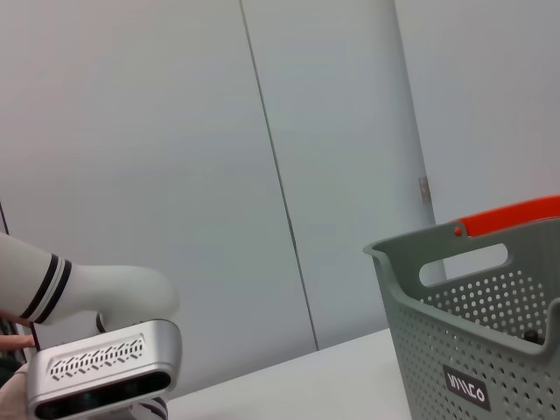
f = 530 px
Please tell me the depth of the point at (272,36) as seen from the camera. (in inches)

approx. 33.1 inches

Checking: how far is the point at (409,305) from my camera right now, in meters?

approx. 0.447 meters

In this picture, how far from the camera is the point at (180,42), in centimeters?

approx. 80.3 centimeters

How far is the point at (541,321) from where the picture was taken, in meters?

approx. 0.606 meters

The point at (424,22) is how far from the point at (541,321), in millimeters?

approx. 476 millimeters

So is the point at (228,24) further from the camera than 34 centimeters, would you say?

yes

